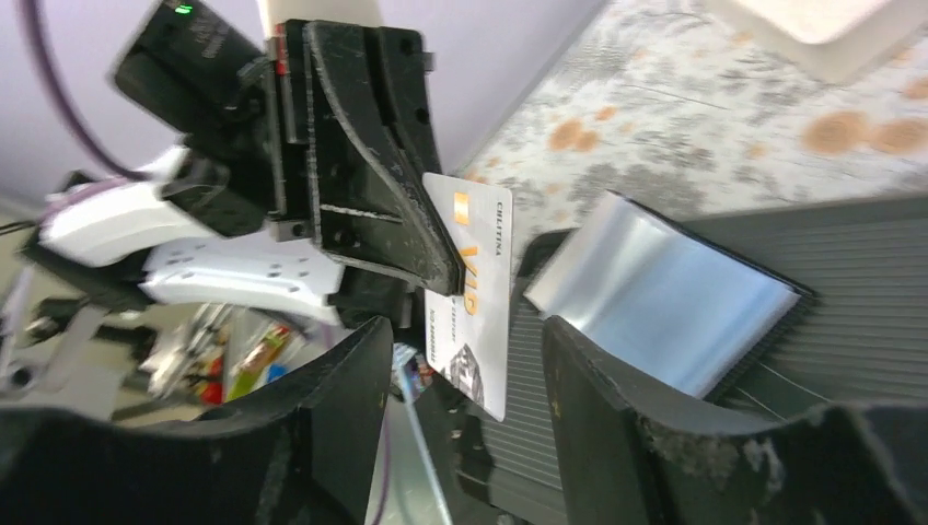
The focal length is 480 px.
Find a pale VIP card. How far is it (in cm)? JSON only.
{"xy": [465, 317], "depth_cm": 17.9}
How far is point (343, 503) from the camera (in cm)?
9.6
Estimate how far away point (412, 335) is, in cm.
52.5
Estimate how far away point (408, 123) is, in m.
0.202
